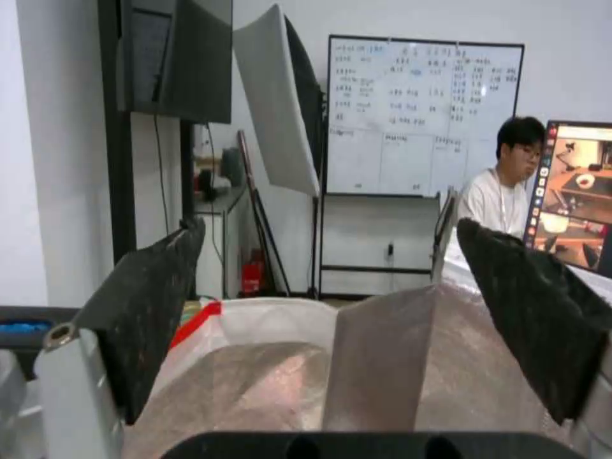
The spot at pixel column 519, row 175 to the spot at pixel column 272, row 280, how far?
A. 0.70 meters
B. 1.38 meters
C. 1.94 meters
D. 0.98 meters
C
Please determine whether the spot at pixel column 519, row 175 is closer to the camera than the spot at pixel column 271, row 20.
A. Yes
B. No
B
How far does the camera sit from the spot at pixel column 579, row 241?
A. 9.81 meters
B. 4.62 meters
C. 2.17 meters
D. 1.02 meters
D
Which is nearest the camera out of the spot at pixel column 169, row 151 and the spot at pixel column 554, row 41?
A. the spot at pixel column 169, row 151
B. the spot at pixel column 554, row 41
A
If you stretched a string from the spot at pixel column 83, row 88 straight to the spot at pixel column 169, row 151, how long would it be?
A. 0.51 meters
B. 0.72 meters
A
If I'm looking through this camera, how far away is the spot at pixel column 272, row 280?
A. 8.65 meters
B. 4.91 meters
C. 15.25 meters
D. 2.79 meters
D
